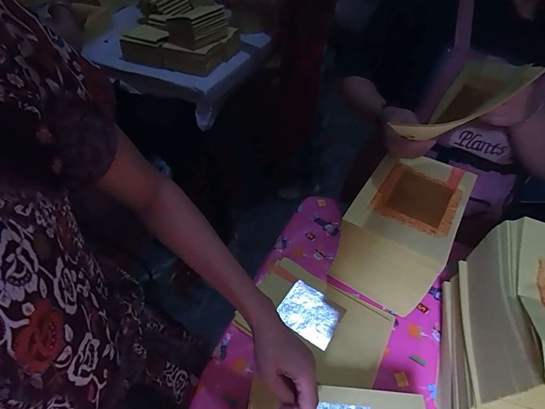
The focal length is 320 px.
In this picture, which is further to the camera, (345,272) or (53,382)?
(345,272)

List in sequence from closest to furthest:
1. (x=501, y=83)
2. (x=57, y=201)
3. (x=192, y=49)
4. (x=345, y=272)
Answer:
(x=57, y=201) → (x=501, y=83) → (x=345, y=272) → (x=192, y=49)

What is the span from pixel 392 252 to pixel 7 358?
0.47m

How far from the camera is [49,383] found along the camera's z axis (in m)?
0.21

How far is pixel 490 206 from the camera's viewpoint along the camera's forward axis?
2.223 feet

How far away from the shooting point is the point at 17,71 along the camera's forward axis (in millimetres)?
202

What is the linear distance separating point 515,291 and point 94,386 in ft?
1.55

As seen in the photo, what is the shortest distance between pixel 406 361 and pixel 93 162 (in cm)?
54.8

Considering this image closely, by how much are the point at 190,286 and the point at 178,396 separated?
1.06 metres

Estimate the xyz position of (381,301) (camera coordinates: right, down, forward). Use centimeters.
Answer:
(20.0, 17.9, 59.5)

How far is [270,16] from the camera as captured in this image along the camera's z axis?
1.25 m

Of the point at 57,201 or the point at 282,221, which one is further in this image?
the point at 282,221

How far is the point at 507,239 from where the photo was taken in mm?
461

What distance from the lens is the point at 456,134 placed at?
588 mm

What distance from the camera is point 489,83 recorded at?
16.21 inches

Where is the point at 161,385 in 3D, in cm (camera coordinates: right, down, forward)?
(-14.1, 23.0, 41.0)

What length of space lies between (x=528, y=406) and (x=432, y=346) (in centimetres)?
19.1

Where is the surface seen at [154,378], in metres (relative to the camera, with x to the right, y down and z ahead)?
(-0.146, 0.215, 0.401)

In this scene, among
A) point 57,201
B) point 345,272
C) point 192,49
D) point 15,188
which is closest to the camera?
point 15,188

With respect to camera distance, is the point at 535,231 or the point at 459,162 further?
the point at 459,162

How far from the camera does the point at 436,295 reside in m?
0.62

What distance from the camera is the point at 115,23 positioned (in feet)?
4.65

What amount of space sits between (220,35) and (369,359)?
41.15 inches
